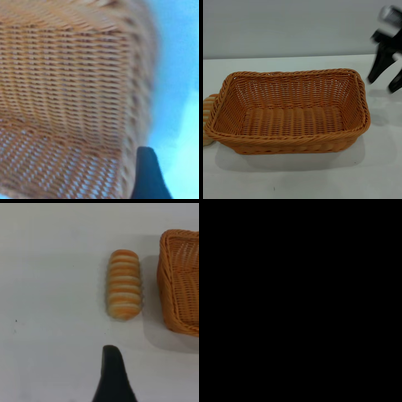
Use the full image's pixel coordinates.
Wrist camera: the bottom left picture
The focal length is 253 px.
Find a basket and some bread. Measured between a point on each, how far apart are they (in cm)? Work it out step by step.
Basket: at (180, 281), depth ≈ 49.5 cm
Bread: at (124, 283), depth ≈ 47.2 cm
Gap across the image ≈ 11.3 cm
Depth gap = 49.5 - 47.2 = 2.3 cm
Distance = √(gap across the image² + depth gap²) = √(11.3² + 2.3²) = 11.5 cm
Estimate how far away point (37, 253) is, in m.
0.529
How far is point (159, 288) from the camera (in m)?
0.490
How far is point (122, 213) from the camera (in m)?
0.591
